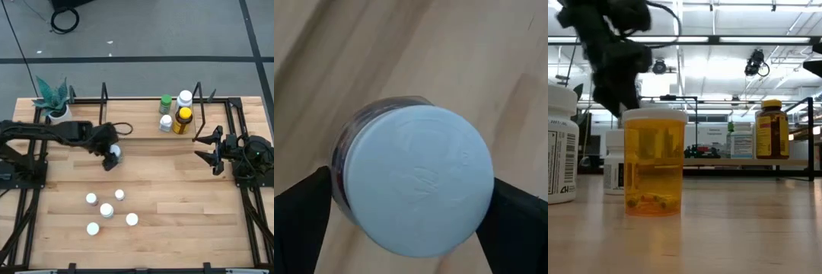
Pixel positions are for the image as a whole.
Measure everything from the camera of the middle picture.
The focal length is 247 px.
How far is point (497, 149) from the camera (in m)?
0.231
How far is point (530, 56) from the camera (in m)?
0.243
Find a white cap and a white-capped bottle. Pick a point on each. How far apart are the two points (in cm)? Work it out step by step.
White cap: pixel (361, 159), depth ~ 7.5 cm
White-capped bottle: pixel (416, 179), depth ~ 7.7 cm
Gap in the image plane ~ 1.8 cm
Depth gap = 7.7 - 7.5 = 0.2 cm
Straight-line distance = sqrt(gap in the image plane**2 + depth gap**2) = sqrt(1.8**2 + 0.2**2) = 1.8 cm
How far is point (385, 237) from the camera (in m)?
0.077
